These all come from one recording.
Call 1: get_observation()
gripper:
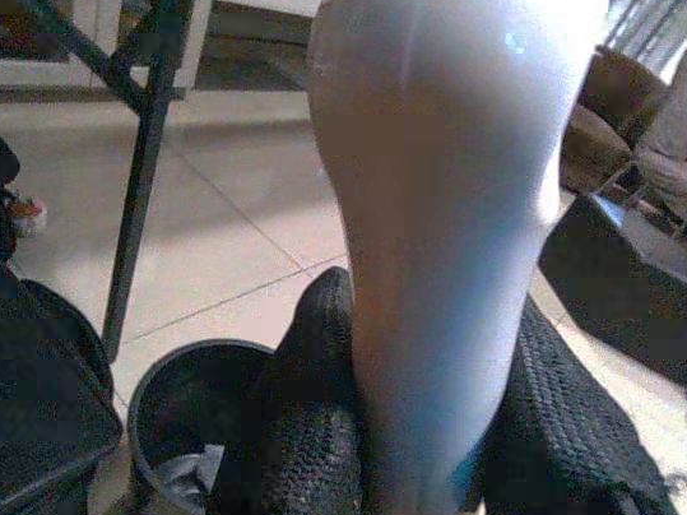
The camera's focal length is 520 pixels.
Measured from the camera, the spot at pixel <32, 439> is 51.0 cm away.
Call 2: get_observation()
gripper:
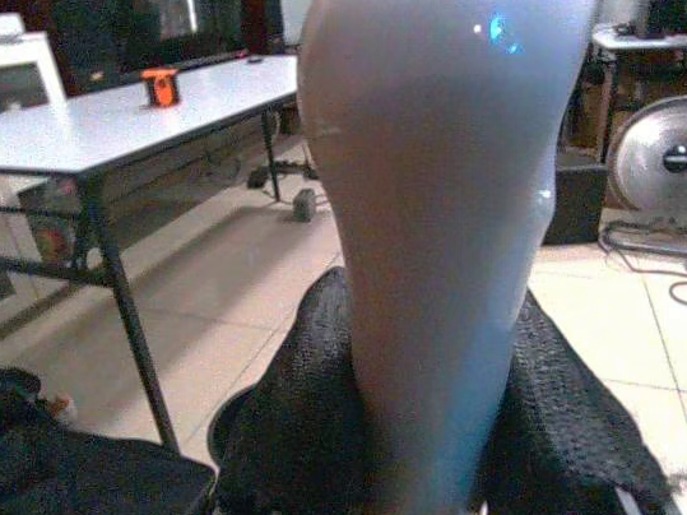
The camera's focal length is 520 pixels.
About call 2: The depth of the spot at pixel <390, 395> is 6.0 cm.
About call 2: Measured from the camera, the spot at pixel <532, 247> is 5.6 cm away.
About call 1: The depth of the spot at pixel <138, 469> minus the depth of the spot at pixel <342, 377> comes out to 48.5 cm.
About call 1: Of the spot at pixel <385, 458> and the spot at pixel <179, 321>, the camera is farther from the spot at pixel <179, 321>.
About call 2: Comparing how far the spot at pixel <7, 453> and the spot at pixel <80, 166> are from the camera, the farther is the spot at pixel <7, 453>.
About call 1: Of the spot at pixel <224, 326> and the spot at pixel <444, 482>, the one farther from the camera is the spot at pixel <224, 326>.
